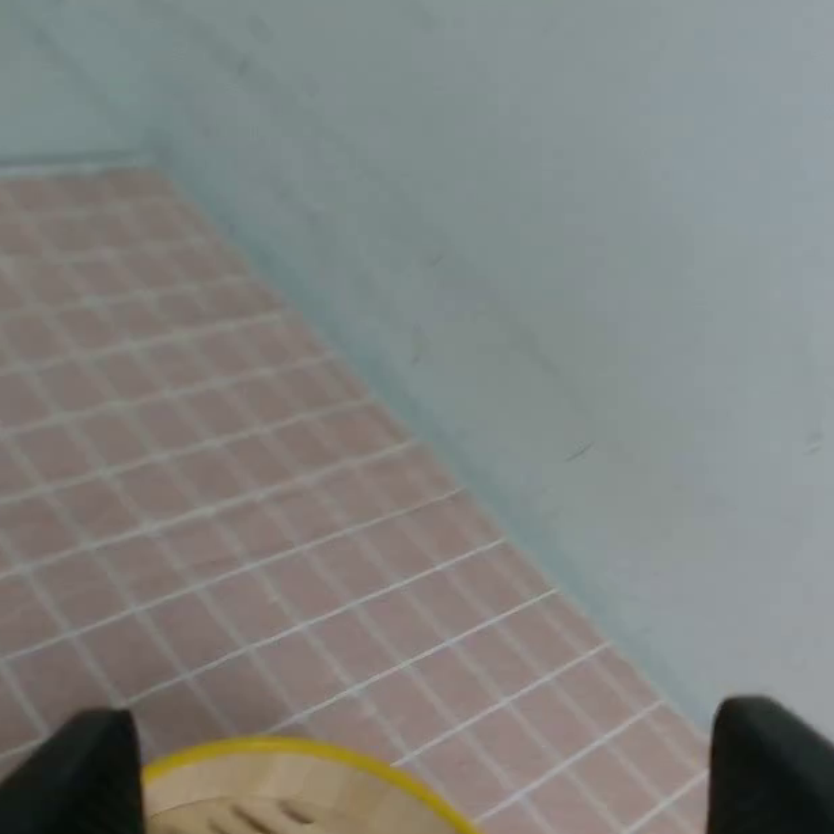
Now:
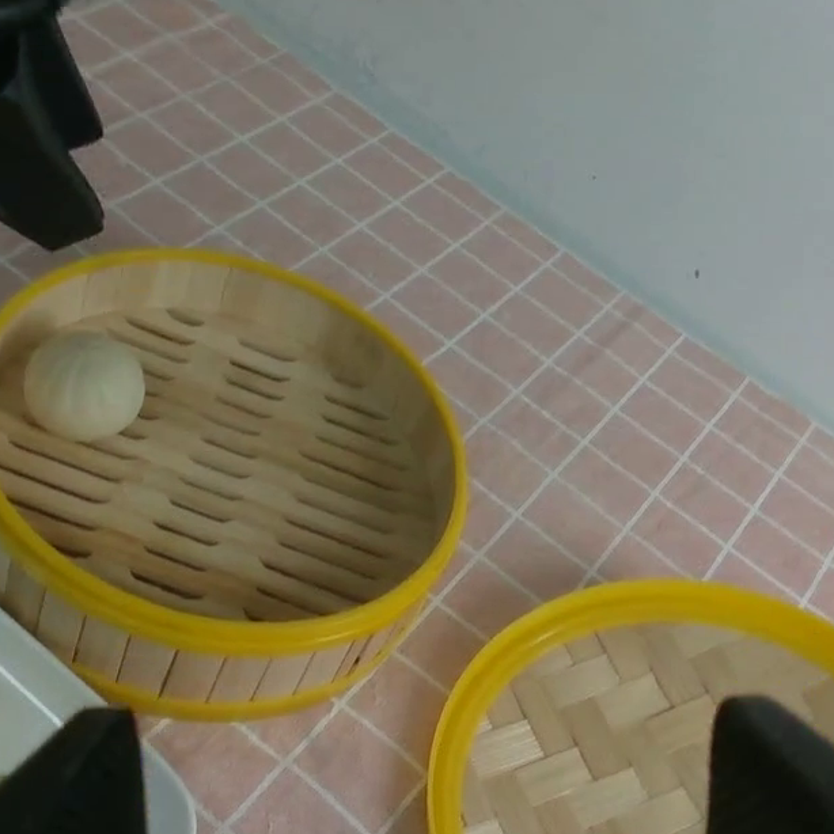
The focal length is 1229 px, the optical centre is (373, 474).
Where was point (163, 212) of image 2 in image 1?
[293, 666]
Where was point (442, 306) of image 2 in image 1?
[579, 815]
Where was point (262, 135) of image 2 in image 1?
[411, 586]
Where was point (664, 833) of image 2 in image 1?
out of view
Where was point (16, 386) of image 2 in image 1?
out of view
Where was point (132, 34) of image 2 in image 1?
[297, 463]
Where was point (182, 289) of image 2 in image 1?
[296, 784]
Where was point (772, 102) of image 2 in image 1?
out of view
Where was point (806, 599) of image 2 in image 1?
out of view
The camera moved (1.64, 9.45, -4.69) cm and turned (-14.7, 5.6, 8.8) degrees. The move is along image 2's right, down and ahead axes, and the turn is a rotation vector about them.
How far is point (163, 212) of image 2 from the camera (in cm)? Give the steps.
Same point in image 1: (293, 666)
Lens distortion: small
Without the rotation = (293, 666) rotated by (14.7, -5.6, -8.8) degrees = (178, 369)
Disparity in y = 369 - 212 = 157 px
Pixels from centre = 369 - 474 = -105 px
Depth = (focal length * move down - pixels from centre * move ahead) / disparity = (1229 * 9.45 - (-105) * (-4.69)) / 157 = (11614.05 - 492.45) / 157 = 11121.6 / 157 = 70.8 cm
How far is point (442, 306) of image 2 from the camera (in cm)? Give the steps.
Same point in image 1: (579, 815)
Lens distortion: small
Without the rotation = (579, 815) rotated by (14.7, -5.6, -8.8) degrees = (476, 466)
Disparity in y = 466 - 306 = 160 px
Pixels from centre = 466 - 474 = -8 px
Depth = (focal length * move down - pixels from centre * move ahead) / disparity = (1229 * 9.45 - (-8) * (-4.69)) / 160 = (11614.05 - 37.52) / 160 = 11576.53 / 160 = 72.4 cm
